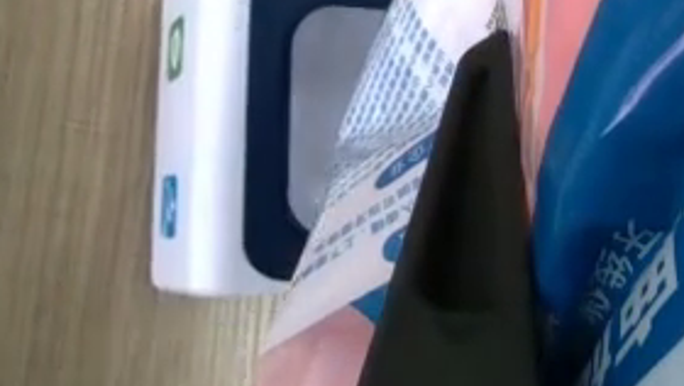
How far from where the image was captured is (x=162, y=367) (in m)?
0.263

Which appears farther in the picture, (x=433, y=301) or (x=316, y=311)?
(x=316, y=311)

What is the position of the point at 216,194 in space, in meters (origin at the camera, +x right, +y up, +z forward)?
(-0.030, 0.000, 0.210)

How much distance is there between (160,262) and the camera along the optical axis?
0.239m

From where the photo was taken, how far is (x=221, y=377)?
0.878 ft

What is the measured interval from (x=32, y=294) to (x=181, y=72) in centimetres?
7.9

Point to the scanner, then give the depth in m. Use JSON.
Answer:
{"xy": [250, 128], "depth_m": 0.211}

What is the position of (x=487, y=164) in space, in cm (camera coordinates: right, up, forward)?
(1.6, 0.3, 8.7)

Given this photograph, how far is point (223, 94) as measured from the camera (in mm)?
211

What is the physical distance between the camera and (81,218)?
0.838ft

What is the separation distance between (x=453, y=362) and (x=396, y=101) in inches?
2.93

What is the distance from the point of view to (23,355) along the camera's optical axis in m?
0.251

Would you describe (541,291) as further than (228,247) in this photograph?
No

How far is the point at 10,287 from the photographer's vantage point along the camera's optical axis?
24.9cm

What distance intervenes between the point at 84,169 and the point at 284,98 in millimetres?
76

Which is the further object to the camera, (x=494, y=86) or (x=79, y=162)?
(x=79, y=162)

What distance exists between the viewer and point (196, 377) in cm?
26.6

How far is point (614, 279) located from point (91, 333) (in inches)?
8.30
